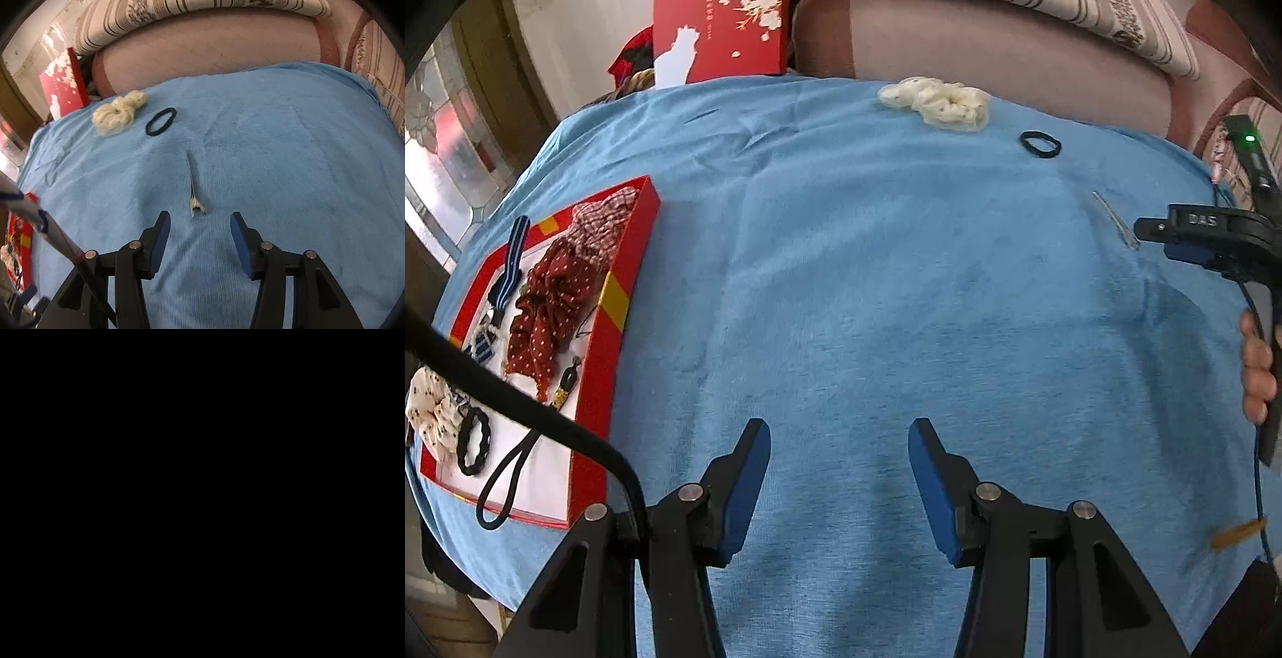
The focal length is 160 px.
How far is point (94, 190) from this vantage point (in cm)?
19.4

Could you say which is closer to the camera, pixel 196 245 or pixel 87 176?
pixel 196 245

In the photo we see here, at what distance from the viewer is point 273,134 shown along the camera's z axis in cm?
17.8

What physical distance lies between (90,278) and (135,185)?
0.464 ft

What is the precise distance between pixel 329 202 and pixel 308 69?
35.0 cm

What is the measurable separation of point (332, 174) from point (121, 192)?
25.5 cm

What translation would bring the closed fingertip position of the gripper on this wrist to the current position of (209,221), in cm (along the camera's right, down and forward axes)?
(0.8, 1.0, 1.6)

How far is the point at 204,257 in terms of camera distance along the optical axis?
12.8cm

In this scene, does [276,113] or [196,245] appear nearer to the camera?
[196,245]

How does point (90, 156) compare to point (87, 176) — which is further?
point (90, 156)

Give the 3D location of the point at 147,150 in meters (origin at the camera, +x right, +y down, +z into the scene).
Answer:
(-0.072, -0.033, 0.206)

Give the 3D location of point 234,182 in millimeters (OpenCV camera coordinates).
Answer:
(37, 8, 161)

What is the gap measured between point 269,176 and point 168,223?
111 mm

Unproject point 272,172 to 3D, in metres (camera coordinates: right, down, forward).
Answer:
(0.078, -0.002, 0.155)

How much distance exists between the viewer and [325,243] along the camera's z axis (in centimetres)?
10.2

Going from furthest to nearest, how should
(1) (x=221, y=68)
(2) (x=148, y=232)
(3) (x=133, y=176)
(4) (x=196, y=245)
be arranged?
1. (1) (x=221, y=68)
2. (3) (x=133, y=176)
3. (4) (x=196, y=245)
4. (2) (x=148, y=232)

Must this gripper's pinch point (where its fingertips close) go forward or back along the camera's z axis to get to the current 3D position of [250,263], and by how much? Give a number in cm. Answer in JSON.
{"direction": "back", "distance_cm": 6.3}

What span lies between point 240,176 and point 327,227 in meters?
0.112

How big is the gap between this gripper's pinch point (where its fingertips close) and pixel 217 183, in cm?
4.7

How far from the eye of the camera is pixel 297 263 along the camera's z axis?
0.204 ft

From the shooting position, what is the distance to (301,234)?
0.117 metres

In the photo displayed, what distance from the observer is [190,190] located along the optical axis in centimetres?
16.6

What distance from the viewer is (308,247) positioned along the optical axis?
0.352ft

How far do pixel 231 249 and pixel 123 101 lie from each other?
0.969ft

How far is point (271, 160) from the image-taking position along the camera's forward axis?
162 mm

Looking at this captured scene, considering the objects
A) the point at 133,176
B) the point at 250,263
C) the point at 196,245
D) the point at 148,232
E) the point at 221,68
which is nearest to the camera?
the point at 250,263

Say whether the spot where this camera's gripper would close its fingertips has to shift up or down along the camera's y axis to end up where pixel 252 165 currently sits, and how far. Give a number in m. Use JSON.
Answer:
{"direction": "up", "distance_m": 0.047}
